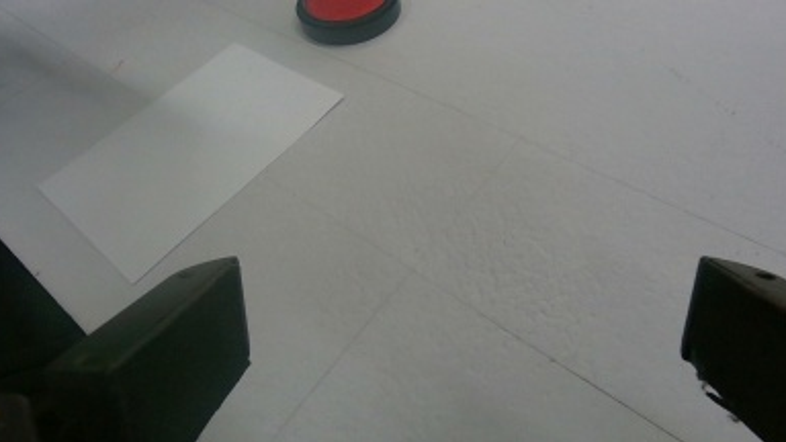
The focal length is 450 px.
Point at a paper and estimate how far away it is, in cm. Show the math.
Location: (156, 177)
Edge pixels: (86, 235), (278, 66)
Size in pixels = √((278 − 86)² + (235 − 66)²) = 256 px
Physical size ≈ 14.5 cm
Depth = focal length × physical size ÷ size in pixels = 450 × 14.5 ÷ 256 = 25.5 cm
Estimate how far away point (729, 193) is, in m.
0.198
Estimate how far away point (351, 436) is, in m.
0.165
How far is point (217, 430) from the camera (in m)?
0.171
